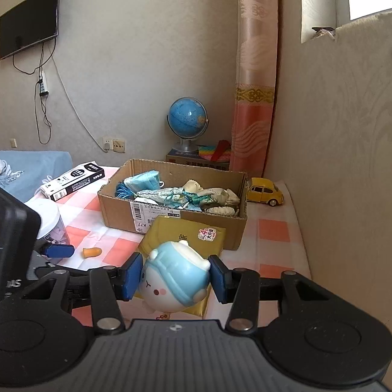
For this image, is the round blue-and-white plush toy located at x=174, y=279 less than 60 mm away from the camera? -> no
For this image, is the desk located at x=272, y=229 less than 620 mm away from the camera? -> yes
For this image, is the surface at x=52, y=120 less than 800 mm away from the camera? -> no
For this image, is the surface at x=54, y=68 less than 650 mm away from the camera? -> no
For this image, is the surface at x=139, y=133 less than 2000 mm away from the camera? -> yes
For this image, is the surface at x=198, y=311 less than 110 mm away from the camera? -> no
